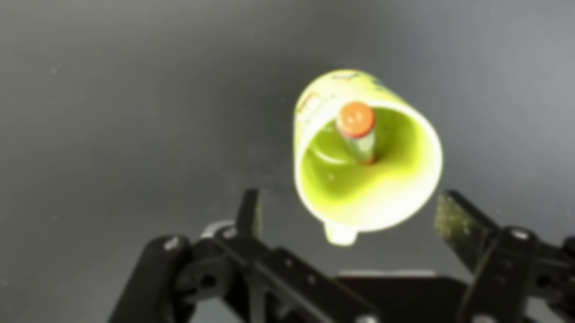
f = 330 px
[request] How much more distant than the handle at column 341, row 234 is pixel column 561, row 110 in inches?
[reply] 1.5 in
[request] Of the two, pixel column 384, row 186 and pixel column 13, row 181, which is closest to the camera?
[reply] pixel column 384, row 186
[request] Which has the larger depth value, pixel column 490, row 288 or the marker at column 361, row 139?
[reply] the marker at column 361, row 139
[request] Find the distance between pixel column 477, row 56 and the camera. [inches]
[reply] 10.3 in
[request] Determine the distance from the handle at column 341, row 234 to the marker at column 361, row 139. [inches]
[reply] 4.1 in
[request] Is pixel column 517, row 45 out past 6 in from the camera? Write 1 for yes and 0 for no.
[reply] 1
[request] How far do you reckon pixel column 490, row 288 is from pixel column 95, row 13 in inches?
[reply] 11.4 in
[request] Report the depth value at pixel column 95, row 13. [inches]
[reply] 9.6 in
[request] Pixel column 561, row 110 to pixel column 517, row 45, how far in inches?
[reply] 3.0 in
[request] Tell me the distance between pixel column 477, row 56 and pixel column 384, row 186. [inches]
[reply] 5.1 in
